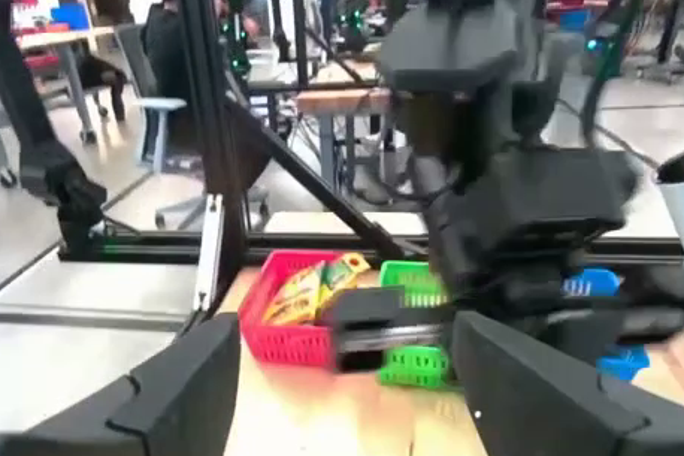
The green basket located at (417,364) is the target. Which way does the red basket located at (287,344) have to move in the image to reach it, right or left?
right
Is a 4.7 inches forward movement of the gripper going to overshoot the green basket located at (417,364) with the fingertips? (yes/no)
no
